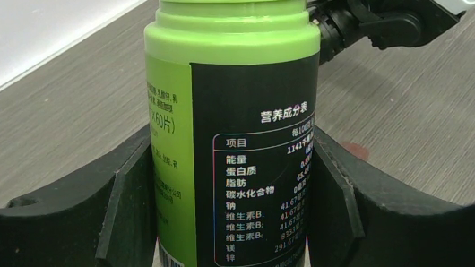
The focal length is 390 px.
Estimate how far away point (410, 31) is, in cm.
34.8
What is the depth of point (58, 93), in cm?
53.9
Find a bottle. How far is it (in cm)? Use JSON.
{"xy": [231, 37], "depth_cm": 9.2}
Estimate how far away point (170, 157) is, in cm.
10.5
